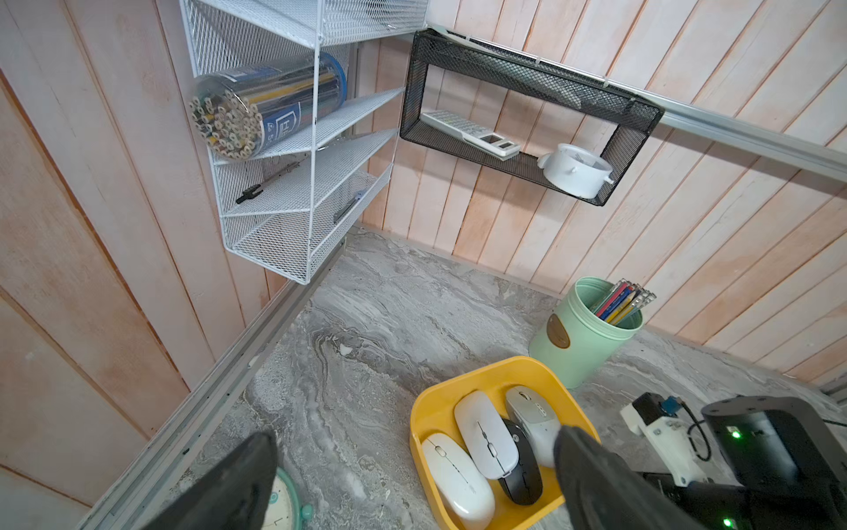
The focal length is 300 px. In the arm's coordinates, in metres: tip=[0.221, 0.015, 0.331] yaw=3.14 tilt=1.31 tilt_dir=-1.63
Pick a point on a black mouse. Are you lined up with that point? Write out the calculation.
Black mouse: at (522, 484)
Spot straight below the gripper: below the image
Error right in the image ≈ 0.193 m
Error up in the image ≈ 0.069 m
Image right, in the arm's axes = (cos(yaw), sin(yaw)) = (cos(3.14), sin(3.14)) = (-1.000, 0.002)
Image up, in the arm's axes = (-sin(yaw), cos(yaw)) = (-0.002, -1.000)
Move = error right × image right + error up × image up = 0.193 × (-1.000, 0.002) + 0.069 × (-0.002, -1.000) = (-0.193, -0.069) m
Target = tip + move = (0.221, 0.015) + (-0.193, -0.069) = (0.028, -0.054) m
Distance to move = √((-0.193)² + (-0.069)²) = 0.205 m
Lined up (within 0.02 m)? 0.205 ≥ 0.02, so no
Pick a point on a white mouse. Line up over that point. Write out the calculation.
White mouse: at (486, 437)
Spot straight below the gripper: below the image
Error right in the image ≈ 0.144 m
Error up in the image ≈ 0.108 m
Image right, in the arm's axes = (cos(yaw), sin(yaw)) = (cos(3.14), sin(3.14)) = (-1.000, 0.002)
Image up, in the arm's axes = (-sin(yaw), cos(yaw)) = (-0.002, -1.000)
Move = error right × image right + error up × image up = 0.144 × (-1.000, 0.002) + 0.108 × (-0.002, -1.000) = (-0.144, -0.108) m
Target = tip + move = (0.221, 0.015) + (-0.144, -0.108) = (0.077, -0.093) m
Distance to move = √((-0.144)² + (-0.108)²) = 0.180 m
Lined up already (within 0.02 m)? 0.180 ≥ 0.02, so no
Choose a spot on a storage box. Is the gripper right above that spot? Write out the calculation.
Storage box: at (519, 370)
Spot straight below the gripper: below the image
Error right in the image ≈ 0.218 m
Error up in the image ≈ 0.206 m
Image right, in the arm's axes = (cos(yaw), sin(yaw)) = (cos(3.14), sin(3.14)) = (-1.000, 0.002)
Image up, in the arm's axes = (-sin(yaw), cos(yaw)) = (-0.002, -1.000)
Move = error right × image right + error up × image up = 0.218 × (-1.000, 0.002) + 0.206 × (-0.002, -1.000) = (-0.218, -0.206) m
Target = tip + move = (0.221, 0.015) + (-0.218, -0.206) = (0.003, -0.191) m
Distance to move = √((-0.218)² + (-0.206)²) = 0.300 m
Lined up (within 0.02 m)? 0.300 ≥ 0.02, so no
